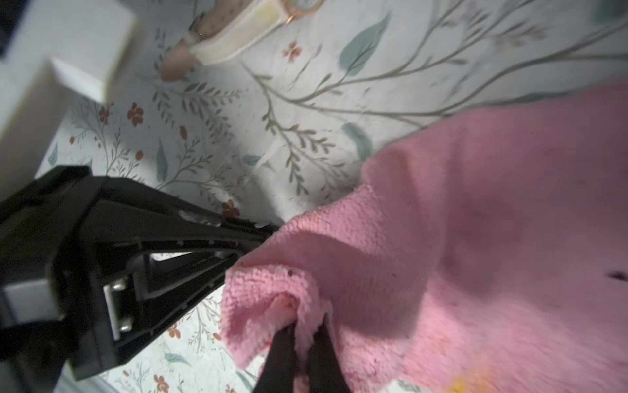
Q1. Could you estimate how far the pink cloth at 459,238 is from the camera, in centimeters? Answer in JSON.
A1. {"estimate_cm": 10.5}

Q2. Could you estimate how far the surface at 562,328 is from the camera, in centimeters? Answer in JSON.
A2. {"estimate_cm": 9.8}

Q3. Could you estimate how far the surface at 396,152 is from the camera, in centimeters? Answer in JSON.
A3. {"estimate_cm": 11.2}

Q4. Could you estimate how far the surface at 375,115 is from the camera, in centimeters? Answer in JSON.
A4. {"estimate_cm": 11.7}

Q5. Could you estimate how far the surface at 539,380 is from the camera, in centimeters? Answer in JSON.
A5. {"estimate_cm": 10.5}

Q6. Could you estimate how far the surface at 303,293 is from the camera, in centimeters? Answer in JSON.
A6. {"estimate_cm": 7.4}

